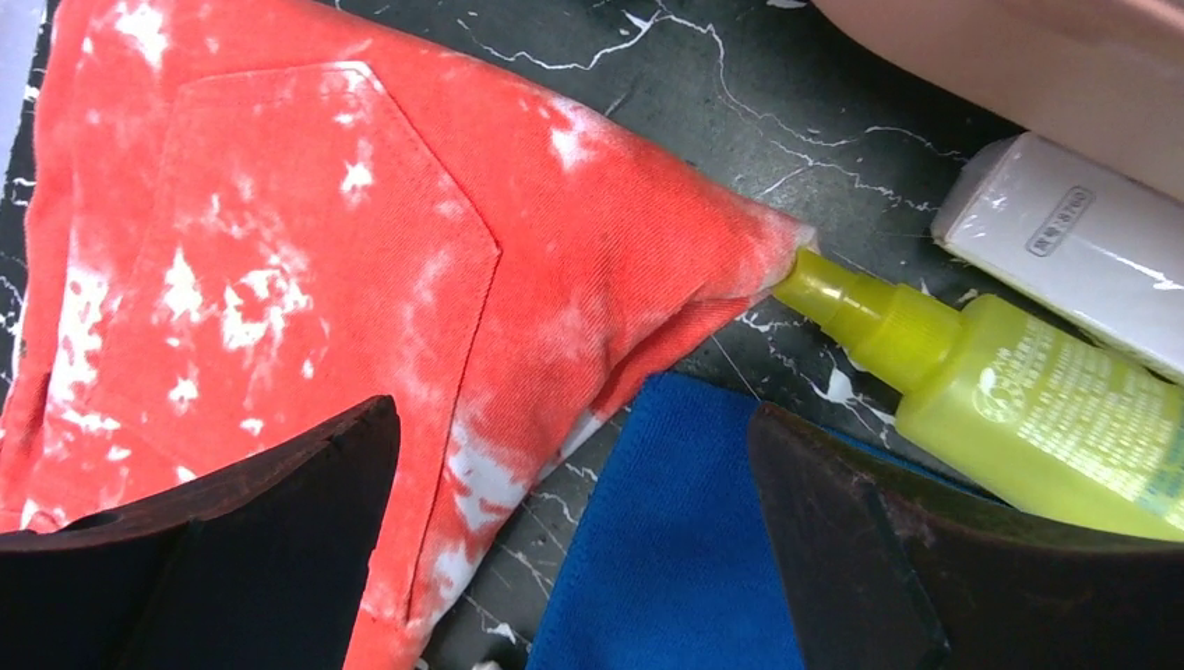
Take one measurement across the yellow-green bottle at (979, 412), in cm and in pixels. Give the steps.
Physical span ≈ 3.9 cm
Edges: (953, 468), (1027, 313)
Span in the image = sqrt((1027 - 953)^2 + (468 - 313)^2) = 172 px
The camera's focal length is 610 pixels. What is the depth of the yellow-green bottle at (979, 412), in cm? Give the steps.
Distance = focal length * physical span / span in the image = 610 * 3.9 / 172 = 13.8 cm
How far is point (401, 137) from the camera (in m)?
0.179
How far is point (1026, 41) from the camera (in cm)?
9.7
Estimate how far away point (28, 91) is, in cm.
27.4
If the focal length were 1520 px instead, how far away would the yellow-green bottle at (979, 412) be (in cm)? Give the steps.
Distance = focal length * physical span / span in the image = 1520 * 3.9 / 172 = 34.5 cm
